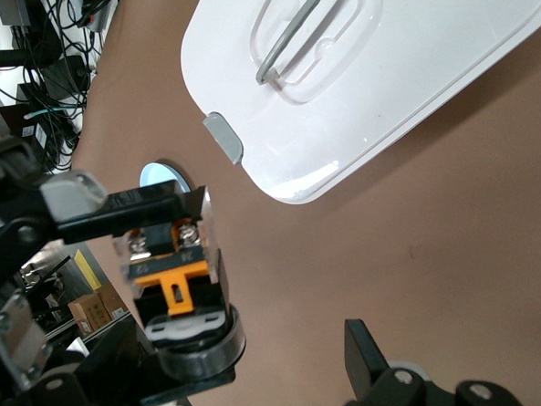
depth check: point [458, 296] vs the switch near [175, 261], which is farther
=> Point [458, 296].
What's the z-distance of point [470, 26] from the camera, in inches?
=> Approx. 9.3 inches.
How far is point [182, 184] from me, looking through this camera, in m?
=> Approx. 0.748 meters.
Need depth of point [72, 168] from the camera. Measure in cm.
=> Approx. 110.1 centimeters.
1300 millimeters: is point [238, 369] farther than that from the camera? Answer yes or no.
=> No.
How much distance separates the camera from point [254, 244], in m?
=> Approx. 0.687 meters.
